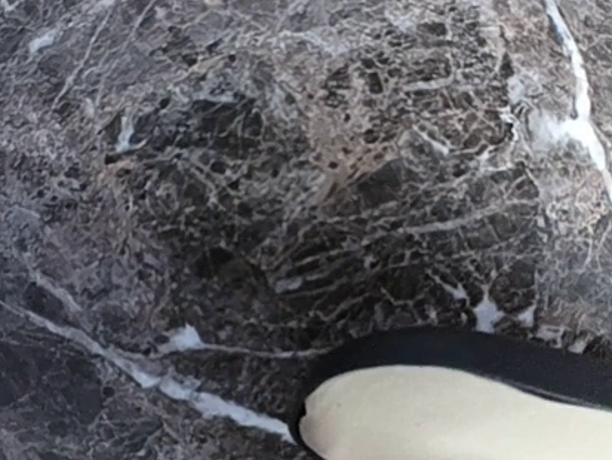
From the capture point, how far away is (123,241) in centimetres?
12.7

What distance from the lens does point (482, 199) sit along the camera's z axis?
0.13 meters

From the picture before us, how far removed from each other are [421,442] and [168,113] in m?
0.11

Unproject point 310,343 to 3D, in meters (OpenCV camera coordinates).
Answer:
(0.001, 0.029, 0.127)

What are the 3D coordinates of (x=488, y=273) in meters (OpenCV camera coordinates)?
(0.048, 0.011, 0.127)

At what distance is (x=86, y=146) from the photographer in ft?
0.41

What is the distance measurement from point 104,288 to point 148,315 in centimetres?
1.4

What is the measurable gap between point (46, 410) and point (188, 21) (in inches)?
4.57

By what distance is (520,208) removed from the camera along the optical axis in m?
0.13

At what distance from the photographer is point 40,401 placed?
127 millimetres

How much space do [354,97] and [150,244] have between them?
6.4 cm

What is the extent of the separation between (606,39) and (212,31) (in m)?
0.11

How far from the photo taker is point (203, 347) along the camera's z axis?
0.417 feet

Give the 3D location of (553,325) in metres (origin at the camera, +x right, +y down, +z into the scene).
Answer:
(0.068, 0.026, 0.128)

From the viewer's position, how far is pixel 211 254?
0.416ft

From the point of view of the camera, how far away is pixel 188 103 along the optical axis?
0.415ft

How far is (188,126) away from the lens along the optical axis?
0.415 ft

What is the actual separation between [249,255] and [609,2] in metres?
0.13
